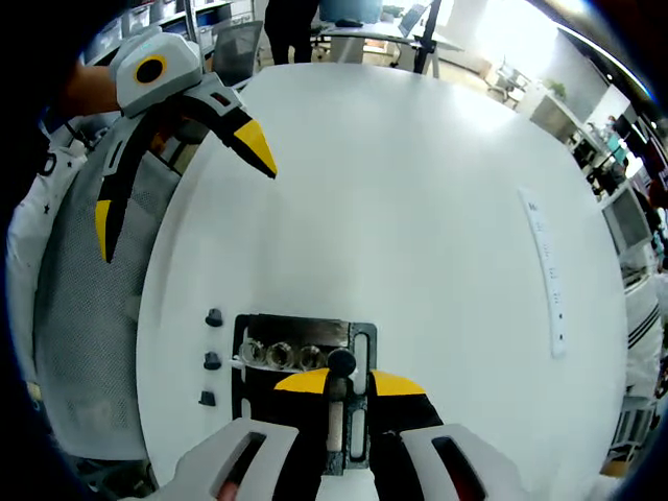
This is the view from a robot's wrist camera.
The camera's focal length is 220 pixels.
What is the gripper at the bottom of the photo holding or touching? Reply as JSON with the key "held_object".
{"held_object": "a small item with a round black top"}
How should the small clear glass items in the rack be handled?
Grip gently and lift straight up.
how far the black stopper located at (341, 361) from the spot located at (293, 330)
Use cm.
It comes to 4.7 cm.
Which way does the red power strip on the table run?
The strip is white, not red; it runs lengthwise along the right side.
